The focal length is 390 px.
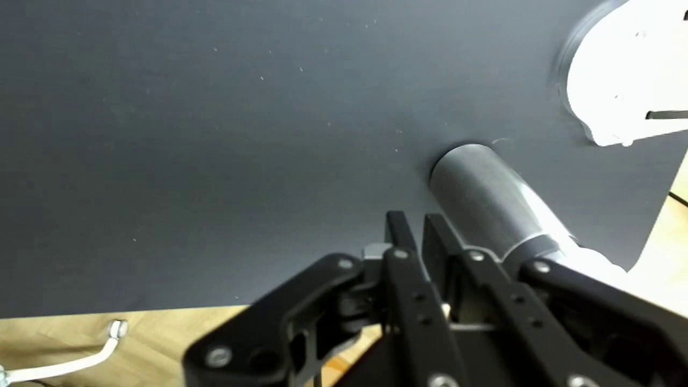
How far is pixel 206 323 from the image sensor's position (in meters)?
1.57

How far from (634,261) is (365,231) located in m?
0.44

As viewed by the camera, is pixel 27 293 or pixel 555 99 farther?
pixel 27 293

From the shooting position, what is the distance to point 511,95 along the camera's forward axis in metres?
0.47

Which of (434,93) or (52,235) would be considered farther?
(52,235)

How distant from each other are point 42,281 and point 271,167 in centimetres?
35.5

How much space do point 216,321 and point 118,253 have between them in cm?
114.2

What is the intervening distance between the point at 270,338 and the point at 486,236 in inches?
12.13

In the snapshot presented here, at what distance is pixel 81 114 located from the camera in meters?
0.44

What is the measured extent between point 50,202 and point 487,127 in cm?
54.5

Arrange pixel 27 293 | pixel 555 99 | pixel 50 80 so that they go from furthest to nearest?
1. pixel 27 293
2. pixel 555 99
3. pixel 50 80

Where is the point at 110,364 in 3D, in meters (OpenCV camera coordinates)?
(-0.965, 0.693, 1.615)

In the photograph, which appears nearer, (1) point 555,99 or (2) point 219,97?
(2) point 219,97

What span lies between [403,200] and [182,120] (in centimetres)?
29.0

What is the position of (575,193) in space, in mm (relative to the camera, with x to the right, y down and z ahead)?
(318, -2, 549)

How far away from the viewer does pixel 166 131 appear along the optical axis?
455 mm

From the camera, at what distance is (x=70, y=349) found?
5.105 ft

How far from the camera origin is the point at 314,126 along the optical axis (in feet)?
1.54

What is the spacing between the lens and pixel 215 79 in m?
0.43

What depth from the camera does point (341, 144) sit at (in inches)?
18.98

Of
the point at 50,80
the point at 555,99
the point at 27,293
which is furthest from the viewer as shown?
the point at 27,293

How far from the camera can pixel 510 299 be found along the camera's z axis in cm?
9.8

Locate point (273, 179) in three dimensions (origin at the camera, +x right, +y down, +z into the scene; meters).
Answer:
(-0.091, -0.020, 0.496)
